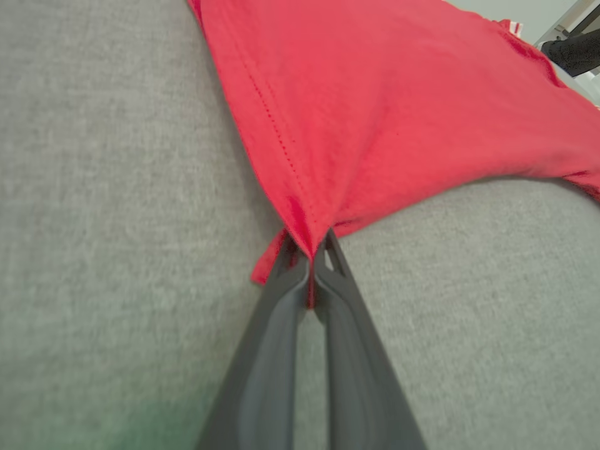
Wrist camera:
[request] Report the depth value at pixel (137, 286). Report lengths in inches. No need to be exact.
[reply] Looks like 3 inches.
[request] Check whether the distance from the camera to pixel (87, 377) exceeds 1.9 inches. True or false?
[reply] true
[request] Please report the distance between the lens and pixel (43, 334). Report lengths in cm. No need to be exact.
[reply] It's about 7 centimeters away.
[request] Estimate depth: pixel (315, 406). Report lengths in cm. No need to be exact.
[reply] Approximately 9 centimeters.
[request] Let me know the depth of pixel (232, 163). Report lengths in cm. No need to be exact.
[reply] Approximately 11 centimeters.
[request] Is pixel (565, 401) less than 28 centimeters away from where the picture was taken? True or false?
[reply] true
